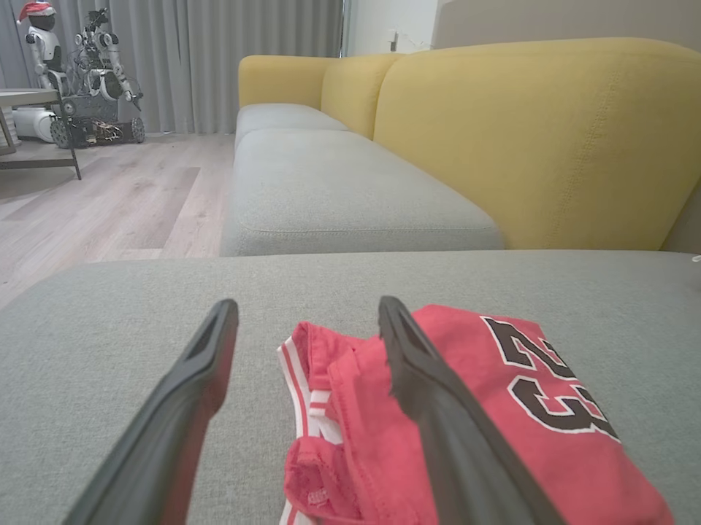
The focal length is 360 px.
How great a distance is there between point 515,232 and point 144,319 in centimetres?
73.5

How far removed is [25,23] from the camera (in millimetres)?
2483

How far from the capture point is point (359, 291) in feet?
1.273

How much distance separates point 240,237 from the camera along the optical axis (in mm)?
641

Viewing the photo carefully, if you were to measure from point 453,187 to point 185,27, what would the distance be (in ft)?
10.612

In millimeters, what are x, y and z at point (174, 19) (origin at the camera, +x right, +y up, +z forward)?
(-1523, 2125, 2963)

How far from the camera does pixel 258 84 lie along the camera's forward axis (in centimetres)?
266.1

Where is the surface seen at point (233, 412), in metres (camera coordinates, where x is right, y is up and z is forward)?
(-0.081, -0.104, 0.235)

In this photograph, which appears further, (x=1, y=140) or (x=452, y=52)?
(x=1, y=140)

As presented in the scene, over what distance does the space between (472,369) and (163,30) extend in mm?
3856

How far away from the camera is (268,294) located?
1.211ft

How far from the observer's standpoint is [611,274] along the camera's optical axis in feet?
1.603

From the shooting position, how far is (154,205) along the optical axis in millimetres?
1578

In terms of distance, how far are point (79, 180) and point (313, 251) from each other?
1.927m

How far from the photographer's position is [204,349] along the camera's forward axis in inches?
3.16

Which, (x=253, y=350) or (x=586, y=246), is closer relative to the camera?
(x=253, y=350)

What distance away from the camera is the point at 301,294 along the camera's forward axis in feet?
1.226

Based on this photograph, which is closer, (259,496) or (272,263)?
(259,496)

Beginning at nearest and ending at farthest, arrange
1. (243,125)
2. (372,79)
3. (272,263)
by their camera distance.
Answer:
(272,263) < (372,79) < (243,125)

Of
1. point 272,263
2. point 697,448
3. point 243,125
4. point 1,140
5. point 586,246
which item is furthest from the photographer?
point 1,140

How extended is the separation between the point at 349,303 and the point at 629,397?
0.776 feet

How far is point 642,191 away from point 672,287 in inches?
12.58

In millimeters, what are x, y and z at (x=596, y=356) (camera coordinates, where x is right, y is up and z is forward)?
(211, -82, 325)
